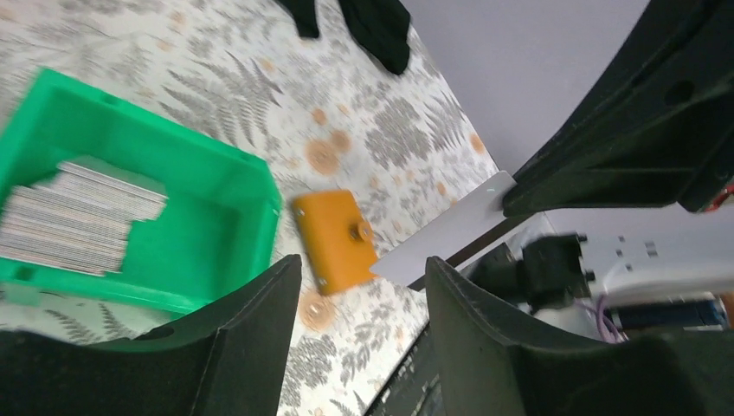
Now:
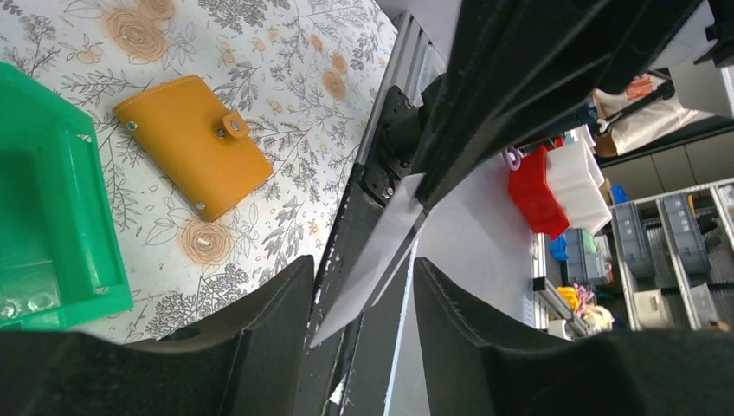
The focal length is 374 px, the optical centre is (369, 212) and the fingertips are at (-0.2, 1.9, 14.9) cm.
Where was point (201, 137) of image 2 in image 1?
[339, 232]
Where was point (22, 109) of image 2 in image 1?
[255, 186]
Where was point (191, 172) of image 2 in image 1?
[325, 255]
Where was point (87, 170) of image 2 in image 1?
[269, 231]
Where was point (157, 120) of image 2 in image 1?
[316, 213]
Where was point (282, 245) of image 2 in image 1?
[369, 337]
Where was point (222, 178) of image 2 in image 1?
[343, 266]
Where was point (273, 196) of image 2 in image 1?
[375, 294]
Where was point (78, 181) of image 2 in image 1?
[262, 236]
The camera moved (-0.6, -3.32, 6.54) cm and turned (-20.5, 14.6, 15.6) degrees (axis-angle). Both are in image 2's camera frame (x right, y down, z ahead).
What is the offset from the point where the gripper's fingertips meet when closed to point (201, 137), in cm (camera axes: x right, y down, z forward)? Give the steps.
In image 1: (339, 232)
Lens distortion: small, but there's too little parallax to triangulate reliably
Depth ≈ 29.2 cm
Right of the camera = (x - centre x) × depth / focal length = (201 - 369) × 29.2 / 374 = -13.1 cm
Down from the camera = (y - centre y) × depth / focal length = (137 - 212) × 29.2 / 374 = -5.9 cm
Offset = (right, down, depth) - fingertips = (-13.1, -5.9, 29.2) - (-0.2, 1.9, 14.9) = (-12.9, -7.8, 14.3) cm
Is that point where the fingertips would close? no
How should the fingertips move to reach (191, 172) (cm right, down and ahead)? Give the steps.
In image 1: (325, 255)
Lens distortion: small
Corrected for the turn = (325, 255) rotated by (20.5, -14.6, -15.6) degrees = (217, 144)
Disparity in y = 144 - 172 = -28 px
Pixels from centre = 144 - 212 = -68 px
Depth = (focal length × move down - pixels from centre × move ahead) / disparity = (374 × (-3.32) - (-68) × 6.54) / (-28) = (-1241.68 - (-444.72)) / (-28) = -796.96 / (-28) = 28.5 cm
Right of the camera = (x - centre x) × depth / focal length = (191 - 369) × 28.5 / 374 = -13.6 cm
Down from the camera = (y - centre y) × depth / focal length = (172 - 212) × 28.5 / 374 = -3.0 cm
Offset = (right, down, depth) - fingertips = (-13.6, -3.0, 28.5) - (-0.2, 1.9, 14.9) = (-13.4, -4.9, 13.6) cm
Is that point where the fingertips would close? no
